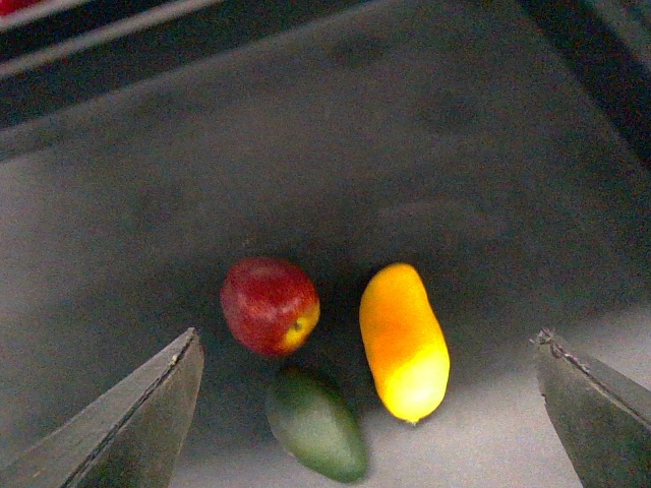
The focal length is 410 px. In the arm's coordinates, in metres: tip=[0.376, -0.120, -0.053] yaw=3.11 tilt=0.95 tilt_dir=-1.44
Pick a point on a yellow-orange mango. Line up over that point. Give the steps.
Yellow-orange mango: pixel (404, 341)
Where the gripper would land: (394, 389)
Error right in the image ≈ 0.007 m
Error up in the image ≈ 0.030 m
Image right, in the arm's axes = (cos(yaw), sin(yaw)) = (cos(3.11), sin(3.11)) = (-1.000, 0.032)
Image up, in the arm's axes = (-sin(yaw), cos(yaw)) = (-0.032, -1.000)
Move = error right · image right + error up · image up = 0.007 · (-1.000, 0.032) + 0.030 · (-0.032, -1.000) = (-0.008, -0.030) m
New position = tip + move = (0.376, -0.120) + (-0.008, -0.030) = (0.368, -0.150) m
Distance to move = √((-0.008)² + (-0.030)²) = 0.031 m
Lined up to begin with (within 0.02 m)? 0.031 ≥ 0.02, so no
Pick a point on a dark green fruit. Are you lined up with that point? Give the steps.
Dark green fruit: pixel (316, 423)
Where the gripper would land: (394, 389)
Error right in the image ≈ -0.050 m
Error up in the image ≈ -0.021 m
Image right, in the arm's axes = (cos(yaw), sin(yaw)) = (cos(3.11), sin(3.11)) = (-1.000, 0.032)
Image up, in the arm's axes = (-sin(yaw), cos(yaw)) = (-0.032, -1.000)
Move = error right · image right + error up · image up = -0.050 · (-1.000, 0.032) + (-0.021) · (-0.032, -1.000) = (0.051, 0.019) m
New position = tip + move = (0.376, -0.120) + (0.051, 0.019) = (0.427, -0.101) m
Distance to move = √(0.051² + 0.019²) = 0.054 m
Lined up (within 0.02 m)? 0.054 ≥ 0.02, so no
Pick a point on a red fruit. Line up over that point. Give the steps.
Red fruit: pixel (270, 306)
Where the gripper would land: (394, 389)
Error right in the image ≈ -0.081 m
Error up in the image ≈ 0.052 m
Image right, in the arm's axes = (cos(yaw), sin(yaw)) = (cos(3.11), sin(3.11)) = (-1.000, 0.032)
Image up, in the arm's axes = (-sin(yaw), cos(yaw)) = (-0.032, -1.000)
Move = error right · image right + error up · image up = -0.081 · (-1.000, 0.032) + 0.052 · (-0.032, -1.000) = (0.079, -0.055) m
New position = tip + move = (0.376, -0.120) + (0.079, -0.055) = (0.455, -0.175) m
Distance to move = √(0.079² + (-0.055)²) = 0.096 m
Lined up to begin with (within 0.02 m)? 0.096 ≥ 0.02, so no
